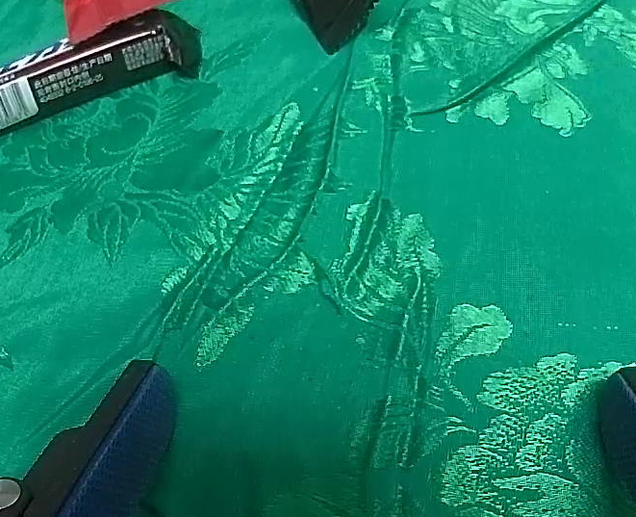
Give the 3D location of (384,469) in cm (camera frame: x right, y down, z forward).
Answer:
(1.2, 4.1, 11.0)

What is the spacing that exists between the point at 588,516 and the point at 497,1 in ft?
0.61

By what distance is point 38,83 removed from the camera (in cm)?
17.6

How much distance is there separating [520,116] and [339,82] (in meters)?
0.06

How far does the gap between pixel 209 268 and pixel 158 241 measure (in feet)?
0.06

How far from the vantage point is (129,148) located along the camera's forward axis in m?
0.17

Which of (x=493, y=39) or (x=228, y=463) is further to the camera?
(x=493, y=39)

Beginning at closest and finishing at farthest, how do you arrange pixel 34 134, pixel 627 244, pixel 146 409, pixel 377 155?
pixel 146 409 → pixel 627 244 → pixel 377 155 → pixel 34 134

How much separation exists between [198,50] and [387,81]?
6.6 cm

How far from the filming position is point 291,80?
18.5 cm

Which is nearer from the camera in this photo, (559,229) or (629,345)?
(629,345)

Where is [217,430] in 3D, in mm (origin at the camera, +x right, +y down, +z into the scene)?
(-21, 35, 118)

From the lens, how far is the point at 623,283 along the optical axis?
5.09 inches

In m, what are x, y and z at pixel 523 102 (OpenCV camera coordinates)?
(0.063, -0.048, 0.170)

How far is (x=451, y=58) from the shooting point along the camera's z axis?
185 mm

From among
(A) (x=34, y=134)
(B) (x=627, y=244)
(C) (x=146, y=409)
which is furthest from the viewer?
(A) (x=34, y=134)

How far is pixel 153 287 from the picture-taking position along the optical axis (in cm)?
14.1

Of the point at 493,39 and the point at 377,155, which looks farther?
the point at 493,39

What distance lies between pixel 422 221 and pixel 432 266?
0.53 inches

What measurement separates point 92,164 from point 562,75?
0.15 metres

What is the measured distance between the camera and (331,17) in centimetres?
19.2

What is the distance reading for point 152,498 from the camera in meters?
0.11

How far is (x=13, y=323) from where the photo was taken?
13.7 centimetres
